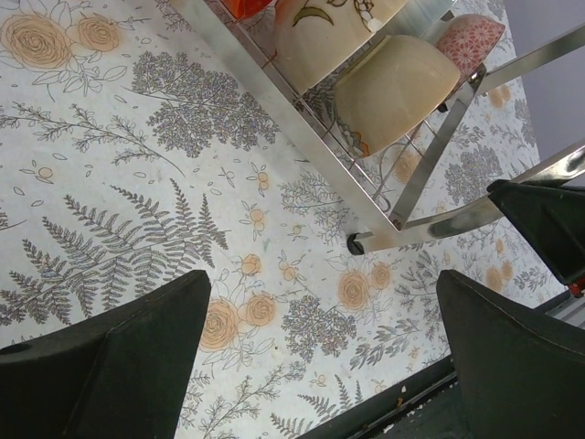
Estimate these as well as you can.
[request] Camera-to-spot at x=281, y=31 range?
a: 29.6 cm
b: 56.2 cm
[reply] a
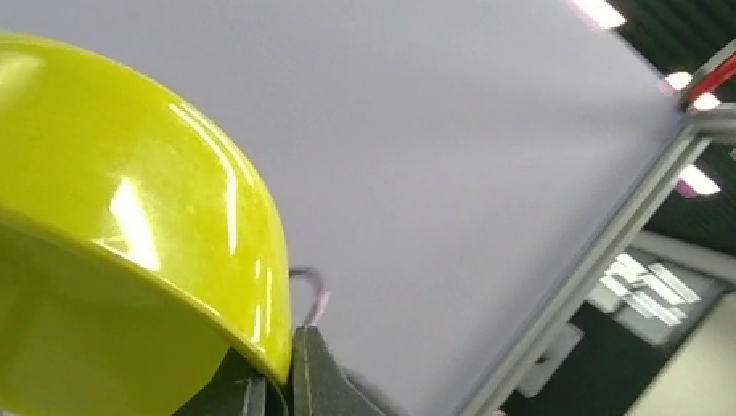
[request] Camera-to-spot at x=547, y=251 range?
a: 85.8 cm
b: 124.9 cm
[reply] a
